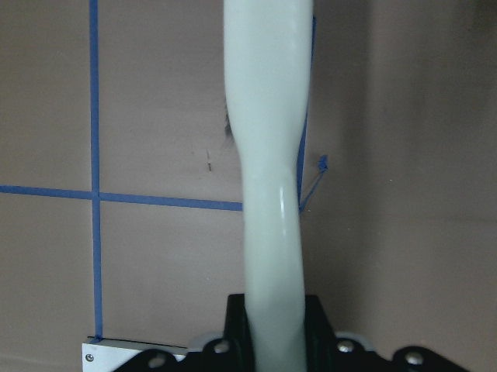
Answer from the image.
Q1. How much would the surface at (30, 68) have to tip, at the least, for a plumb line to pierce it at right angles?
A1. ~0 deg

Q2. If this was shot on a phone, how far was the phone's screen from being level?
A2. ~11 deg

